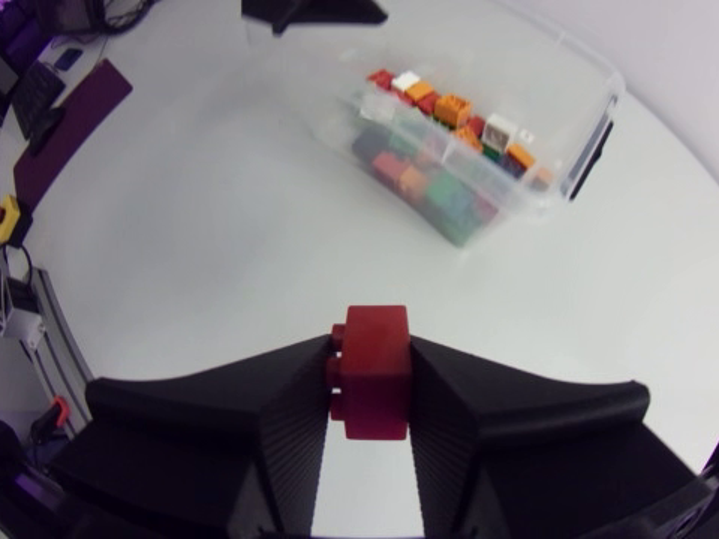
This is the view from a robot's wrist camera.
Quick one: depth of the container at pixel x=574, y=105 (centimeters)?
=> ~24.2 cm
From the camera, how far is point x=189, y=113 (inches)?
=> ~16.5 in
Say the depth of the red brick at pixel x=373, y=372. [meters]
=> ~0.087 m
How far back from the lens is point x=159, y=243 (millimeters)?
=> ~367 mm
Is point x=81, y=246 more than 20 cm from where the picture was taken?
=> Yes
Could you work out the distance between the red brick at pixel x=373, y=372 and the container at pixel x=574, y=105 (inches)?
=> ~12.0 in
